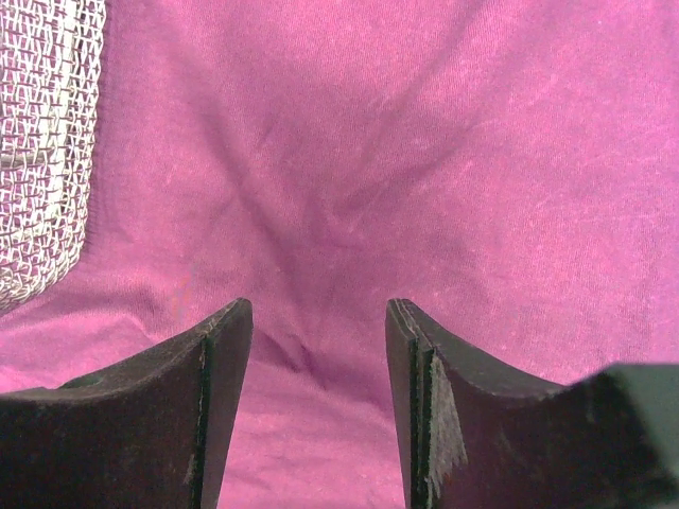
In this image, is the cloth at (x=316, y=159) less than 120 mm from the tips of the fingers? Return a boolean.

True

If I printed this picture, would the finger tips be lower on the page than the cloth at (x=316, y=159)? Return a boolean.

True

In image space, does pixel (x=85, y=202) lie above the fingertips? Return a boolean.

True

